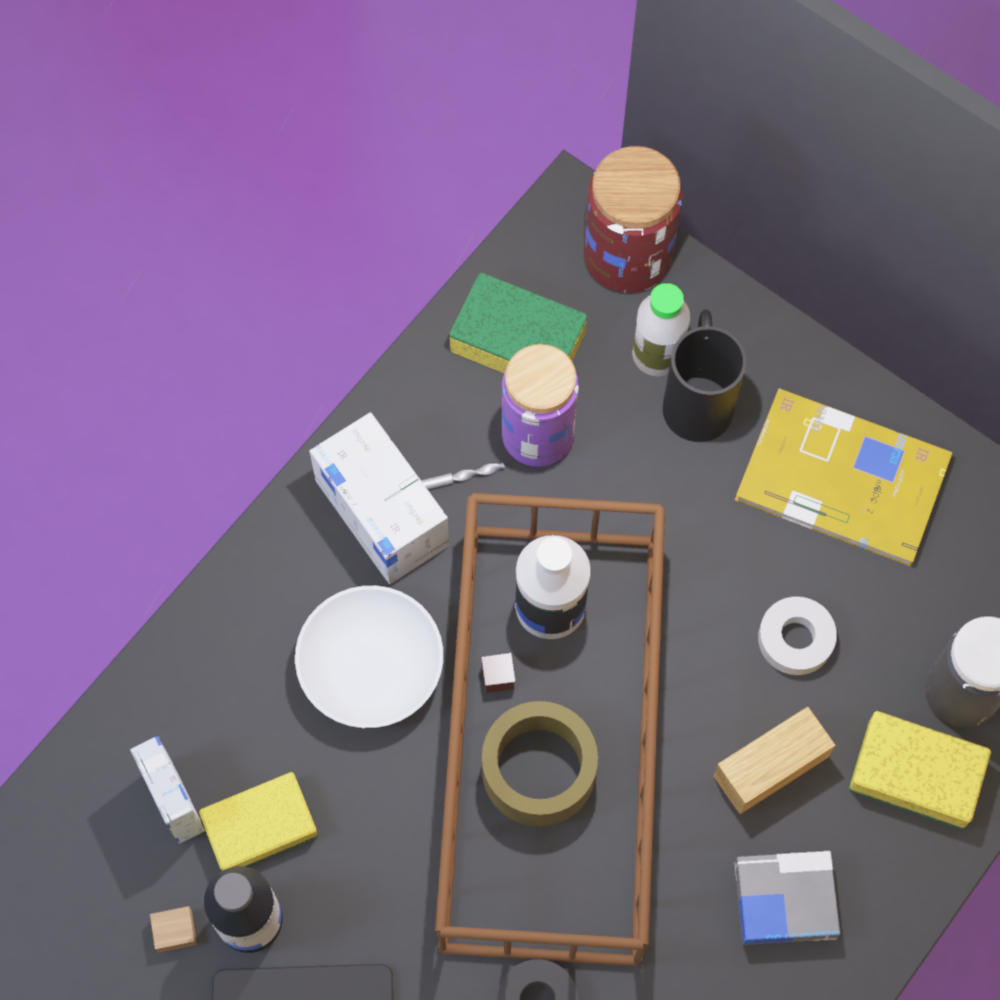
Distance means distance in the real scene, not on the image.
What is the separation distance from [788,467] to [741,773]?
0.31 m

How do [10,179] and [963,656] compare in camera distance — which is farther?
[10,179]

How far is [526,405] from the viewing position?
1.93 metres

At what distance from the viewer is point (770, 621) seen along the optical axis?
1979 millimetres

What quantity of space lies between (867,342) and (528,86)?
762 mm

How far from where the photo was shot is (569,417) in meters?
1.97

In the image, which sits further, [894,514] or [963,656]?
[894,514]

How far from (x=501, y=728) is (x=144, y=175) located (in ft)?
4.06

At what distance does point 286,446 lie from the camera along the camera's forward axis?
2.72 meters

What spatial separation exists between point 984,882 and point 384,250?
110.4 centimetres

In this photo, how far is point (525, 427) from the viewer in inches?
77.45

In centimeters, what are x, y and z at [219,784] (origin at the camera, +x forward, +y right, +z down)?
(194.2, -25.4, 25.8)

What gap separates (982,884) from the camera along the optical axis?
2519mm

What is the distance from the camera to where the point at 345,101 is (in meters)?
2.90

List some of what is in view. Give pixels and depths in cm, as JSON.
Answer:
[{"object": "box", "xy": [167, 790], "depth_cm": 185.4}, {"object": "sponge", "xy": [920, 770], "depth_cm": 191.5}]

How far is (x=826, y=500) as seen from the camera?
203.0 cm

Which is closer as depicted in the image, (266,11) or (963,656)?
(963,656)

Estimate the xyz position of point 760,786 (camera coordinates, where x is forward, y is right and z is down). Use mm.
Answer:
(1898, 231, 254)
